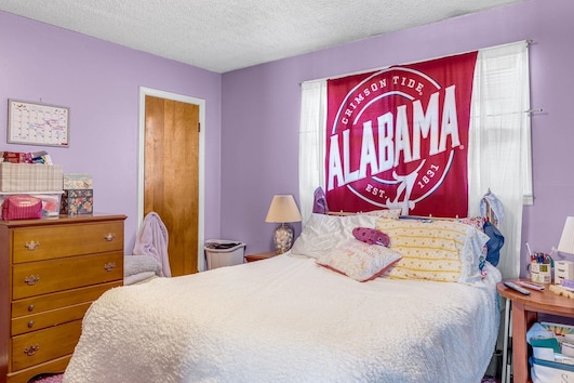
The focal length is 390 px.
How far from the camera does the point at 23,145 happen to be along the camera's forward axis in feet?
9.66

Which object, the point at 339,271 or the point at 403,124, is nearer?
the point at 339,271

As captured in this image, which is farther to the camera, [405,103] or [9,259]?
[405,103]

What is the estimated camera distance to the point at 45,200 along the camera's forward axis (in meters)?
2.75

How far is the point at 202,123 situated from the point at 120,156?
0.99 metres

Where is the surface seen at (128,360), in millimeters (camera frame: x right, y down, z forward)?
(-689, 735, 1721)

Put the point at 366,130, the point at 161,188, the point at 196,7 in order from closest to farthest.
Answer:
the point at 196,7 < the point at 366,130 < the point at 161,188

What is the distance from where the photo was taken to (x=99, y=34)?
3270 millimetres

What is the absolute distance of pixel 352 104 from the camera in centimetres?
338

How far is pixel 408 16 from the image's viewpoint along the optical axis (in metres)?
2.89

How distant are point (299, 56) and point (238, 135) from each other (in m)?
1.05

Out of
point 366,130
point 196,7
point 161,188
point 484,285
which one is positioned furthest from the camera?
point 161,188

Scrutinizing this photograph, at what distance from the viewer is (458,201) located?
2843 millimetres

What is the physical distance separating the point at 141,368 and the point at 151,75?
2.87 m

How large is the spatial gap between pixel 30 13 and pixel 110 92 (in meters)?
0.78

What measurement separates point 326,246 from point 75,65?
2.47m

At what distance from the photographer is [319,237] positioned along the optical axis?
3.03 m

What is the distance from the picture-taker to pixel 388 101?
3.19m

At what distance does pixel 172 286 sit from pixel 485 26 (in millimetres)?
2708

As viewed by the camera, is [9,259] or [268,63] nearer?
[9,259]

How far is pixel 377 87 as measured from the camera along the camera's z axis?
3.24m

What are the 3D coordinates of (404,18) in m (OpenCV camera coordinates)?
(0.88, -1.28, 2.93)

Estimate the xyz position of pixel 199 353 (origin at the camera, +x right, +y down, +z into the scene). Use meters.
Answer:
(-0.32, 0.60, 1.47)
